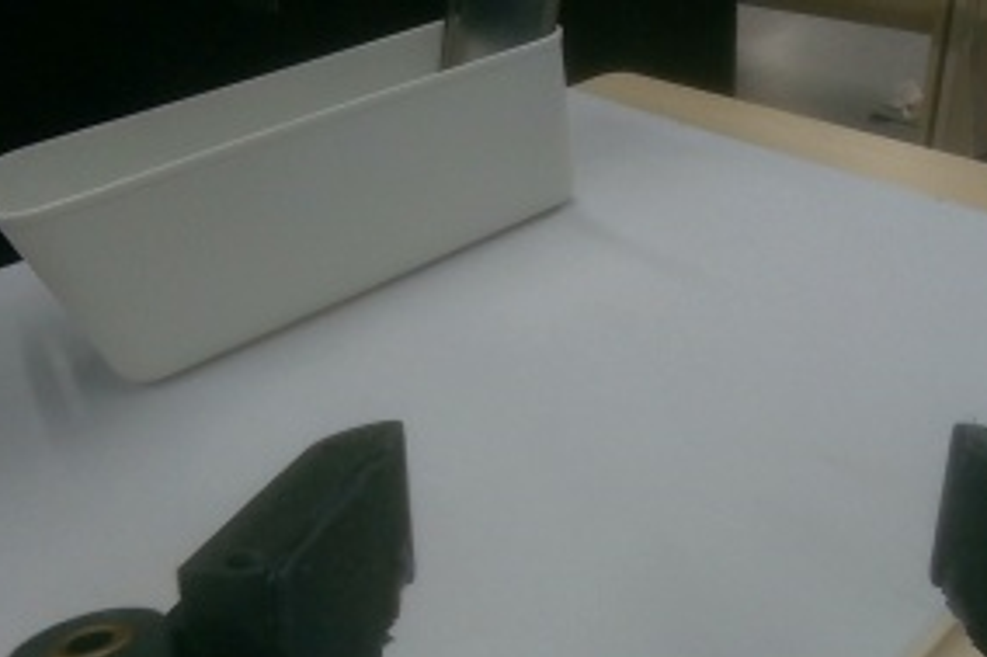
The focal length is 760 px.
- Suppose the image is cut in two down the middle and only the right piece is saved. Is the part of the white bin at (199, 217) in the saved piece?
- No
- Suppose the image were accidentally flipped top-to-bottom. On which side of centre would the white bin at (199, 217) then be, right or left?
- Left
